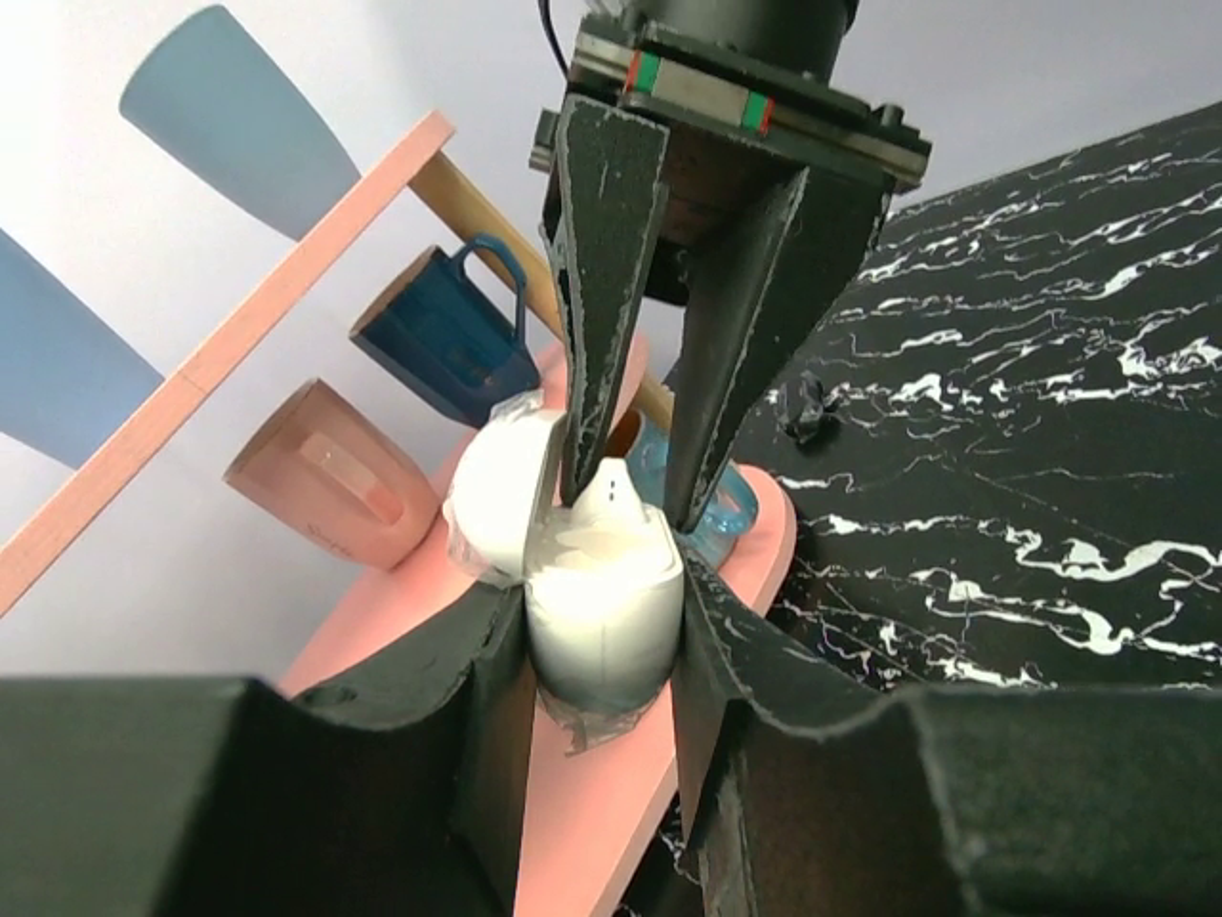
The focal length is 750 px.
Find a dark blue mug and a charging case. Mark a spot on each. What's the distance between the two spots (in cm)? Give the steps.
Dark blue mug: pixel (434, 333), depth ≈ 45.0 cm
Charging case: pixel (600, 564), depth ≈ 11.1 cm
Difference in the image plane ≈ 14.2 cm
Depth difference = 45.0 - 11.1 = 33.9 cm
Straight-line distance = √(difference in the image plane² + depth difference²) = √(14.2² + 33.9²) = 36.8 cm
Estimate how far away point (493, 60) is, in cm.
74.6
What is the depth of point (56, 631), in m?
0.549
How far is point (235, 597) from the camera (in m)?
0.619
